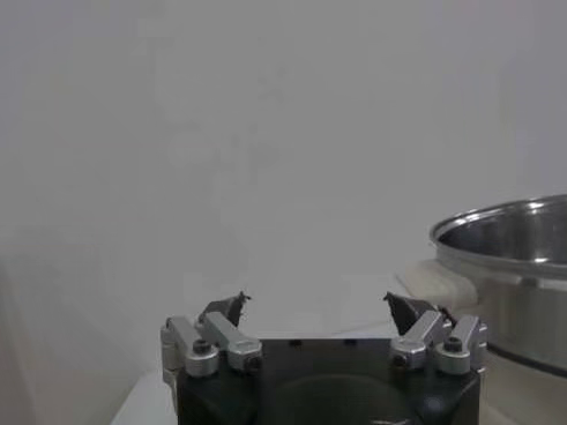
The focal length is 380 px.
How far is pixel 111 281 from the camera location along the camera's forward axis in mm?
652

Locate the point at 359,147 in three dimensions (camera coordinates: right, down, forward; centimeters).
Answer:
(13.4, -11.4, 66.3)

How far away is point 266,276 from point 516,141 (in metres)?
0.53

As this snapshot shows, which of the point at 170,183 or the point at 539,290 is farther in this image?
the point at 170,183

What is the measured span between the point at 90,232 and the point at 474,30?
74.2 cm

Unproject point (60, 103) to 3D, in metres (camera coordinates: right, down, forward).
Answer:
(-0.350, -0.171, 0.604)

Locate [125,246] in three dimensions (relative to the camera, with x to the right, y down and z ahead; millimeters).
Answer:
(-266, 57, 646)

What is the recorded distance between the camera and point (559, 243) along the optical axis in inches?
16.47

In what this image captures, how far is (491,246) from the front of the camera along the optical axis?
1.376 ft

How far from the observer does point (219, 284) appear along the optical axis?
2.206 feet

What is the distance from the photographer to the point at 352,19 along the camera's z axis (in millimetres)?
630

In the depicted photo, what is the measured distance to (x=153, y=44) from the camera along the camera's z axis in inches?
23.90

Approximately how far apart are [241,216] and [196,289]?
151 millimetres

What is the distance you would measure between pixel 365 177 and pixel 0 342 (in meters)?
0.68

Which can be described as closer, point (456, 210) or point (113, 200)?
point (113, 200)

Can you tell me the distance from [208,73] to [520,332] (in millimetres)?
558

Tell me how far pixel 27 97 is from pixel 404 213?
652 millimetres

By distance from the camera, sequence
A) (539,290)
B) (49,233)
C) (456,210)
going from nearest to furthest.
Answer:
1. (539,290)
2. (49,233)
3. (456,210)

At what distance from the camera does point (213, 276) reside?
0.67 metres

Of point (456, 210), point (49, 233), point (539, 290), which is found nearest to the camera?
point (539, 290)

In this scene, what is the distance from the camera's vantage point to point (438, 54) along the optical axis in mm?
652

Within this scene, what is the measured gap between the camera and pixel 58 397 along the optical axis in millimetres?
676
